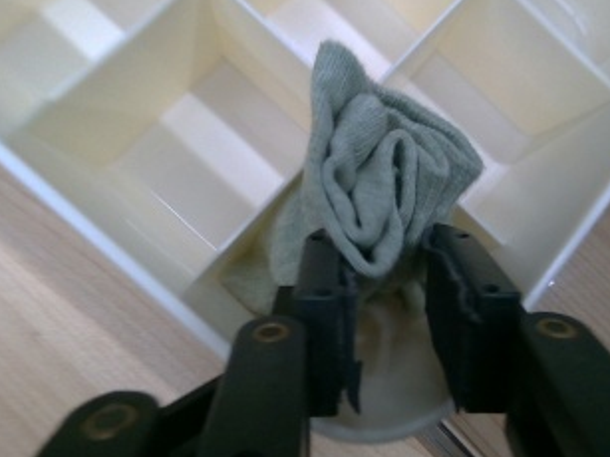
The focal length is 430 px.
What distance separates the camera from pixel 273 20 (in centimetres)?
16.9

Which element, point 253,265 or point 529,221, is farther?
point 253,265

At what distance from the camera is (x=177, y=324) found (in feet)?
0.522

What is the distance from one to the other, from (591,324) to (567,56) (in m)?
0.107

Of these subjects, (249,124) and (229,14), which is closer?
(229,14)

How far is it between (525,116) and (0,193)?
194 millimetres

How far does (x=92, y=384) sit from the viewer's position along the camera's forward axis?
0.512 feet

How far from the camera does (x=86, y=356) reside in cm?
15.7

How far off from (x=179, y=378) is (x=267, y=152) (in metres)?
0.087

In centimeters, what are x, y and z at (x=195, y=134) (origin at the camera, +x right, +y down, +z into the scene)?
(-4.0, -3.5, 16.4)

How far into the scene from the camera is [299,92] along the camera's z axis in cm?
14.7

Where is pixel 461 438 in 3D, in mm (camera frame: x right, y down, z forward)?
(60, 80, 159)

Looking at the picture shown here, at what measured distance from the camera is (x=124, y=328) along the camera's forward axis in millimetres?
158

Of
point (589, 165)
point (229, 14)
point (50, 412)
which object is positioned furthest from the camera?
point (50, 412)

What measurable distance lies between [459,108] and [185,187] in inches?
4.34

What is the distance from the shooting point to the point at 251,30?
0.431ft

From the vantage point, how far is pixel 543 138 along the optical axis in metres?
0.158
